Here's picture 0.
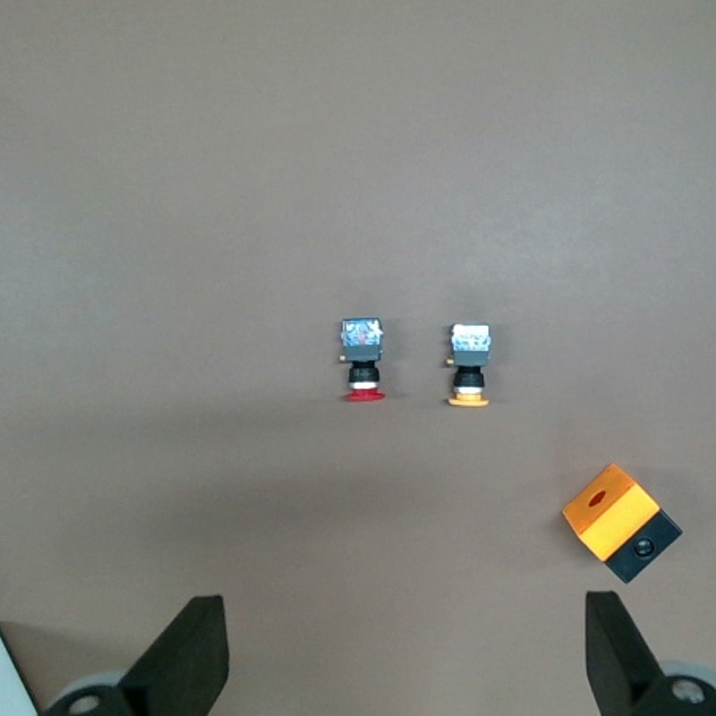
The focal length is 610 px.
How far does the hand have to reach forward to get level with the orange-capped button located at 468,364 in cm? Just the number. 41.4
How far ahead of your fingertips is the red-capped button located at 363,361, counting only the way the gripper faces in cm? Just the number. 41.2
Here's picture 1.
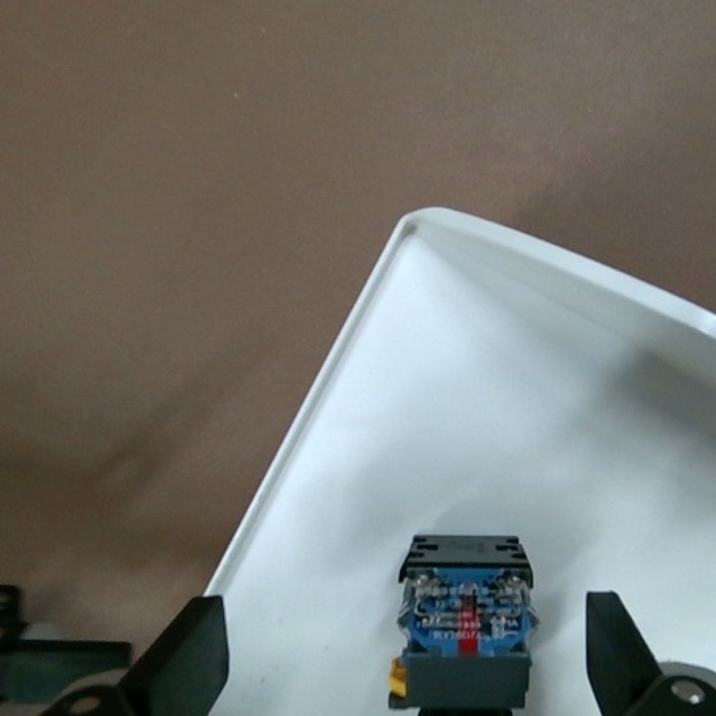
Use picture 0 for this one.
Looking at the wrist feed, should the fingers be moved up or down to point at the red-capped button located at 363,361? up
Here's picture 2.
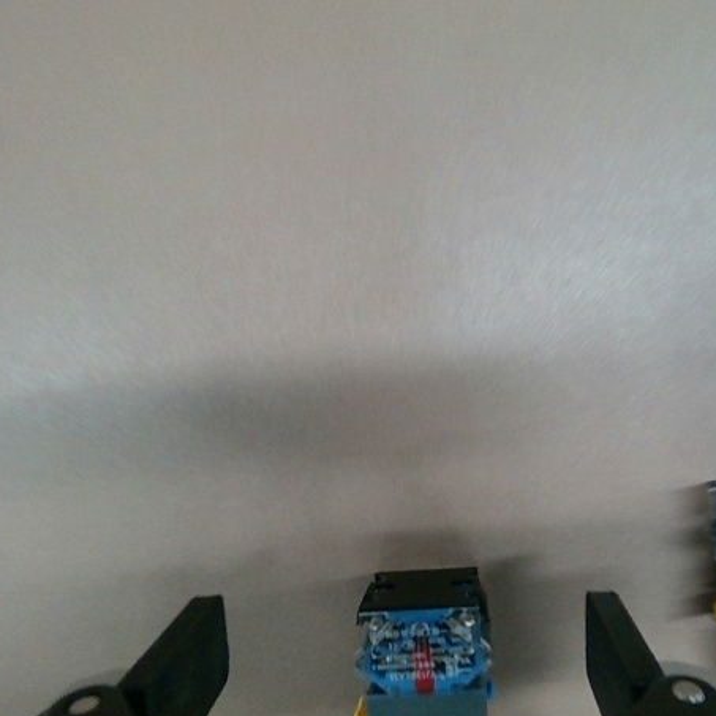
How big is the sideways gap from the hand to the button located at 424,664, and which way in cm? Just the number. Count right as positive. 0.5
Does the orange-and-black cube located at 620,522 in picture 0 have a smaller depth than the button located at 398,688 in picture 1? No
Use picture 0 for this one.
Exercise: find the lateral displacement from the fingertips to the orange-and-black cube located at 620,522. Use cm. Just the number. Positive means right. 16.9
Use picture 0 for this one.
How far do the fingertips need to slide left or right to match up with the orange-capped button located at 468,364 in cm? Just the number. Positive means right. 3.5
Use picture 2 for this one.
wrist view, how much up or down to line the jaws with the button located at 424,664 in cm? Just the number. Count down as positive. 1.3
